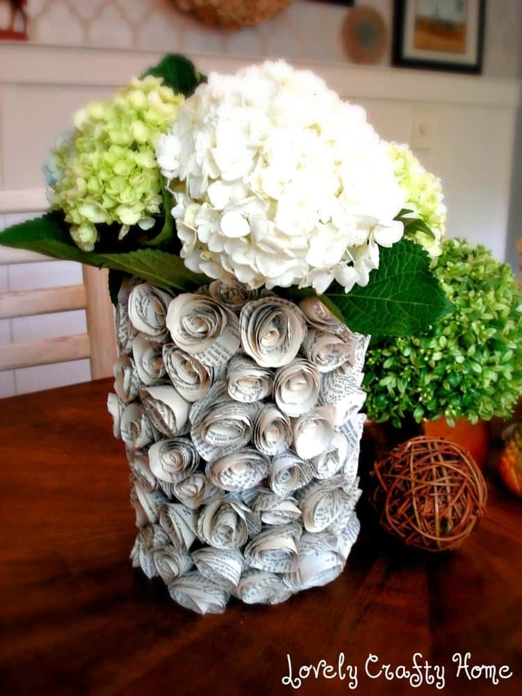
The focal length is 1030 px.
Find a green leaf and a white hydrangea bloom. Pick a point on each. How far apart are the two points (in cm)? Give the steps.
Green leaf: pixel (394, 295), depth ≈ 71.6 cm
White hydrangea bloom: pixel (280, 182), depth ≈ 66.0 cm
Difference in the image plane ≈ 10.6 cm
Depth difference = 71.6 − 66.0 = 5.6 cm
Straight-line distance = √(difference in the image plane² + depth difference²) = √(10.6² + 5.6²) = 12.0 cm
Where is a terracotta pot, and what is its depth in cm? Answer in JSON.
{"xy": [463, 436], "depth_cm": 98.2}
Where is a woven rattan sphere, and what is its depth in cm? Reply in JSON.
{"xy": [429, 494], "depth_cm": 84.4}
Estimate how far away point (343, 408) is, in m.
0.786
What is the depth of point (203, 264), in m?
0.691
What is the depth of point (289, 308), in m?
0.727
